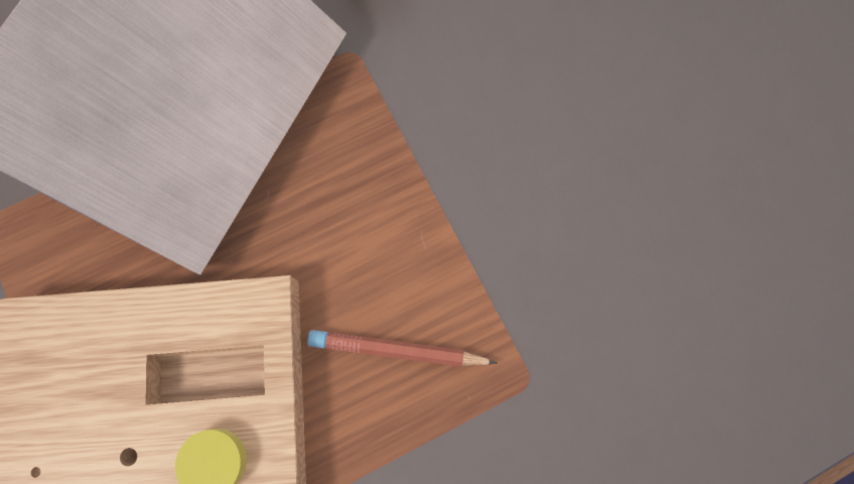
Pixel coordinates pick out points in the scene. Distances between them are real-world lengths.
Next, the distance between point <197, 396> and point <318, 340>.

7.5 cm

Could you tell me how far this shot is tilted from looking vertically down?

13 degrees

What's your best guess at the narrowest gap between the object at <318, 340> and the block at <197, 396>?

0.5 cm

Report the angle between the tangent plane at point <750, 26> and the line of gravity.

90 degrees

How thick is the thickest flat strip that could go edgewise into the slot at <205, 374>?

2.6 cm

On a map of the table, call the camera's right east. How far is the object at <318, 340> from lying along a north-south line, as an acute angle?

81 degrees

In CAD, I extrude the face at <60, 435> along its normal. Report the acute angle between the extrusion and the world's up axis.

0 degrees

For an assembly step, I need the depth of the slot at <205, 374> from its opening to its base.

2.0 cm

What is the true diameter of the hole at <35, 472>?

0.5 cm

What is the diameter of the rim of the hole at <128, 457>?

0.9 cm

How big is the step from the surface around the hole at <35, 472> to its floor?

0.4 cm

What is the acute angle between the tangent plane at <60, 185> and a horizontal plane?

42 degrees

